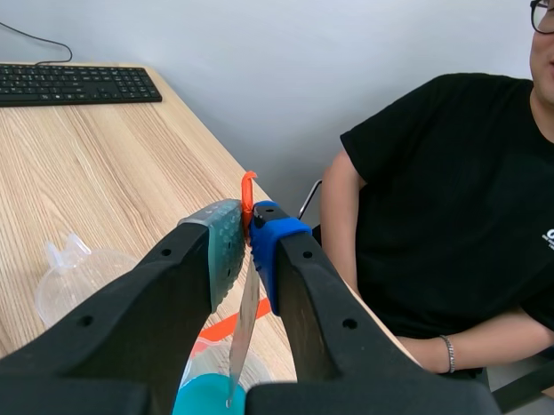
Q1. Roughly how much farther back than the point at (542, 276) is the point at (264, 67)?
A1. 23.5 cm

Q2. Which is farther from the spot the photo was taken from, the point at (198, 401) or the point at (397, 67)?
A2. The point at (397, 67)

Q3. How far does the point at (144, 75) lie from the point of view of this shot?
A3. 74.6 cm

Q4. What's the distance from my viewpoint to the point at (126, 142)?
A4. 60.2 cm

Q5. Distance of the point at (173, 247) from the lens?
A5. 8.9 cm

